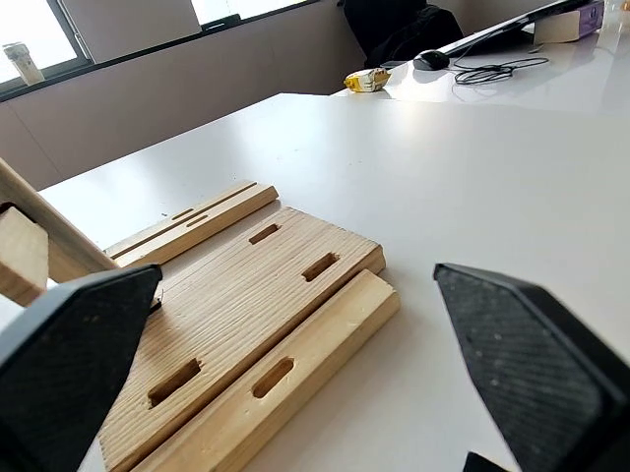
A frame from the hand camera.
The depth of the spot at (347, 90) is 0.77 m.
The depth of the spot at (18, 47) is 1.04 m.
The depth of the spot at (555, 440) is 0.05 m.
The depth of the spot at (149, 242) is 0.36 m.
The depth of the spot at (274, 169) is 0.49 m.
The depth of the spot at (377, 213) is 0.33 m.
